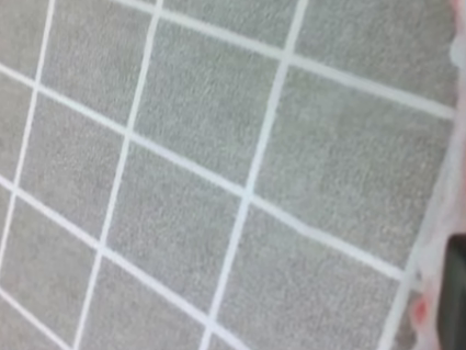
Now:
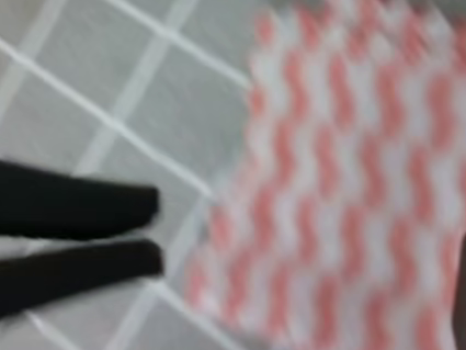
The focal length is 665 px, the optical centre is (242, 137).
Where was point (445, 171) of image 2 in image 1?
out of view
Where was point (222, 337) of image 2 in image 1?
out of view
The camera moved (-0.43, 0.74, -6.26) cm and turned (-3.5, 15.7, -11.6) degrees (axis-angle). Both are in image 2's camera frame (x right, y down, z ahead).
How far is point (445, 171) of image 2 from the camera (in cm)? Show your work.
In image 1: out of view, so can't triangulate
Depth: about 19.0 cm
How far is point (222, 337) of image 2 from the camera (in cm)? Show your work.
In image 1: out of view, so can't triangulate
Depth: about 21.8 cm
